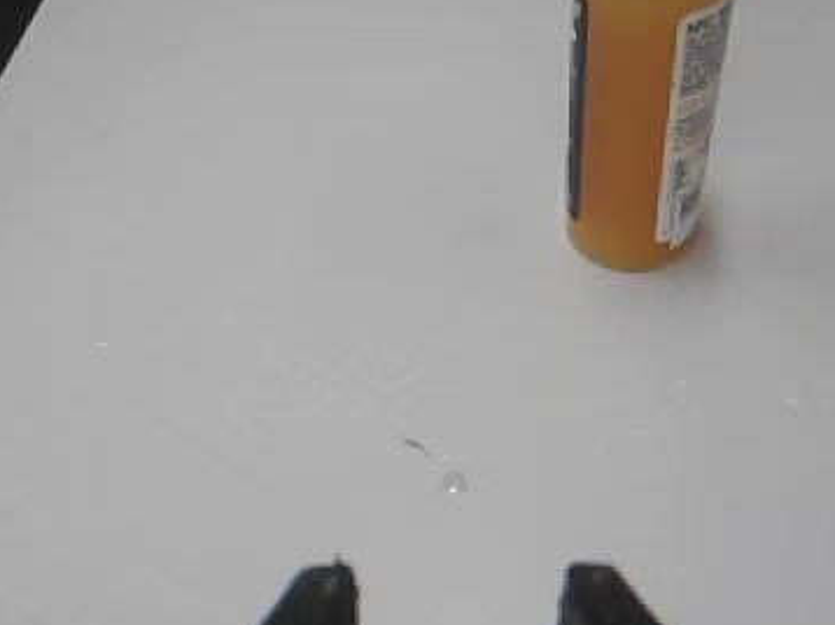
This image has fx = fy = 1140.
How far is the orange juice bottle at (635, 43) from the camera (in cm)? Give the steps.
Real size ≈ 4.9 cm
Edge pixels: (572, 40), (726, 49)
Size in pixels = √((726 - 572)² + (49 - 40)²) = 154 px
Distance = focal length × real size / size in pixels = 1140 × 4.9 / 154 = 36.3 cm
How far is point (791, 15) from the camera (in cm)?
54.4
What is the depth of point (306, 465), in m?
0.407
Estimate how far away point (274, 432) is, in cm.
41.7
